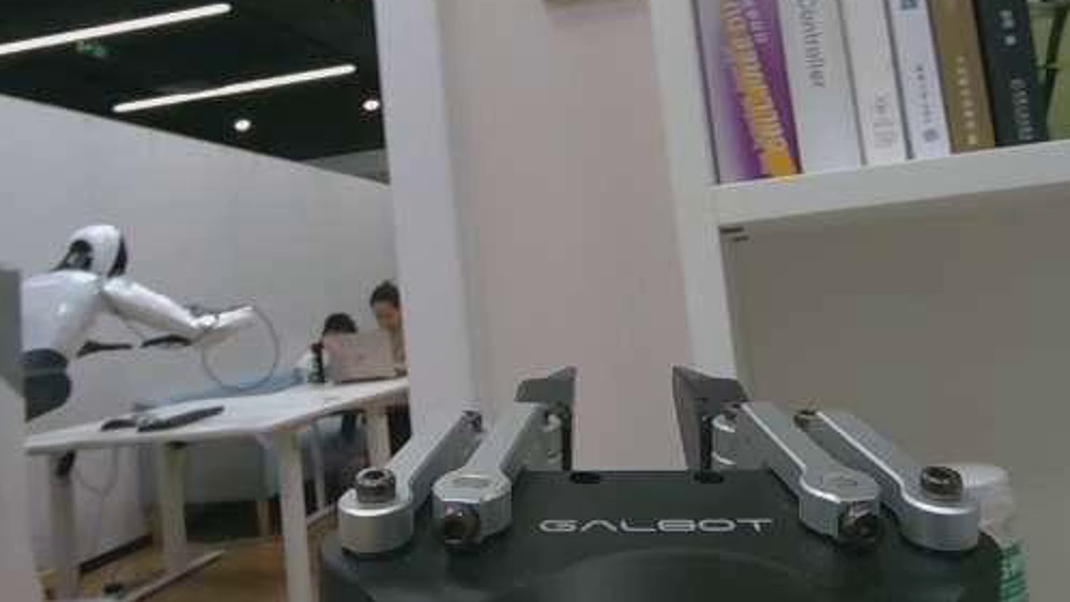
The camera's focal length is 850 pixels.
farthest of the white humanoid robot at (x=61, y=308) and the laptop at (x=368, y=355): The laptop.
